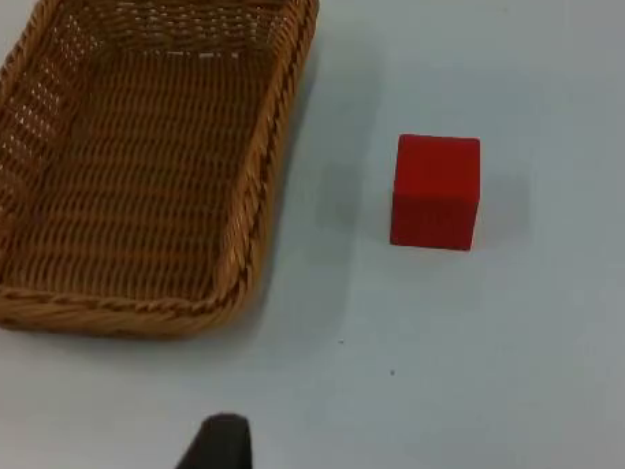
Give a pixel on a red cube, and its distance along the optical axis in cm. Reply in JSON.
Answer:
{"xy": [438, 189], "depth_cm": 47.9}

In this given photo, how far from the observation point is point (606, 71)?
618mm

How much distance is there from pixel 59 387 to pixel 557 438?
0.27 m

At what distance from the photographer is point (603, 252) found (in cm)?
50.8

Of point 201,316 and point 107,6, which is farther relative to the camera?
point 107,6

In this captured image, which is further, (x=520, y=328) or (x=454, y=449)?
(x=520, y=328)

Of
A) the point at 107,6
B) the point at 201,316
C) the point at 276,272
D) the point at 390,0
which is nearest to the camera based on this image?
the point at 201,316

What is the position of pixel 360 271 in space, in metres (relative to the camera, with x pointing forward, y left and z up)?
(0.504, -0.029, -0.022)

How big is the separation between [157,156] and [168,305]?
183mm

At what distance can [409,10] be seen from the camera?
2.232 feet

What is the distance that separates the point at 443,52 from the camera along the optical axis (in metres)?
0.64

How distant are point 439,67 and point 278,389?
0.976 ft

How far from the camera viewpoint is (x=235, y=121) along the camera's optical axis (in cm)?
58.9

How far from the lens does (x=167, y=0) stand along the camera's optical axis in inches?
24.02

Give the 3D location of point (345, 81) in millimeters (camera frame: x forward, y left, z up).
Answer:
(623, -24, 114)

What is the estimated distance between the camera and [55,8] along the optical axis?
0.59 m

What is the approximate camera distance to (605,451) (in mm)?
423

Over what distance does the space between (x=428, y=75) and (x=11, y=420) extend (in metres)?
0.38
